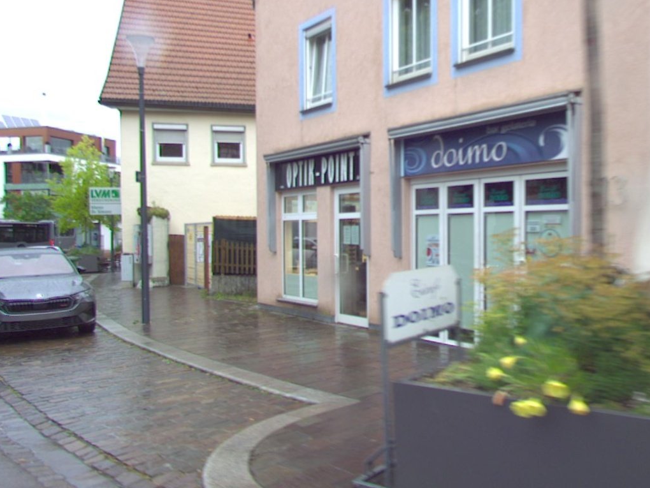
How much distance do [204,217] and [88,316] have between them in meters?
11.1

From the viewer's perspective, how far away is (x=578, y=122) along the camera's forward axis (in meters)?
6.53

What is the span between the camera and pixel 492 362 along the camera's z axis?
7941 mm

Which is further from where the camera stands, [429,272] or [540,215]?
[429,272]

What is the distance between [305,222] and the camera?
11856 mm

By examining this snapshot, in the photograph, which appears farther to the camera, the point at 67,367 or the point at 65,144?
the point at 65,144

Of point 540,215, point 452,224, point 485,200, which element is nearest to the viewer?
point 540,215

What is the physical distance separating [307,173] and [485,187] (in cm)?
428

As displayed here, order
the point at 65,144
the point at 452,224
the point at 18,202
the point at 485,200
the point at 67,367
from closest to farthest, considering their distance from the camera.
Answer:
the point at 485,200, the point at 452,224, the point at 67,367, the point at 18,202, the point at 65,144

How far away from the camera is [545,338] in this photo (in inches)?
141

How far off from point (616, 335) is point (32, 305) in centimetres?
984

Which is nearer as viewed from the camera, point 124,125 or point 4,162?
point 124,125

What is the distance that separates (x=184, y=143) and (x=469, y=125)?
15366mm

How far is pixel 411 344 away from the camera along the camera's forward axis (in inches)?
363

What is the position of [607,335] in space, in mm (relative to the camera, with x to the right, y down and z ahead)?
(1196, 380, 2575)

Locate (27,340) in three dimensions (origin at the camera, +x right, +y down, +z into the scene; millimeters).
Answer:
(-4560, 1465, 10486)

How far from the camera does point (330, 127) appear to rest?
10979mm

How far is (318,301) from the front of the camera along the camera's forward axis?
11592 millimetres

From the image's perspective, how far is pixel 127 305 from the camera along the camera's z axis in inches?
850

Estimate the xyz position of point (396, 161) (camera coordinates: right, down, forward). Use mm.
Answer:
(1045, -1168, 9145)

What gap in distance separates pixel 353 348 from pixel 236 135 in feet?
43.1

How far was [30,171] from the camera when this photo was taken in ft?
236

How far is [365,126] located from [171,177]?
42.4 feet
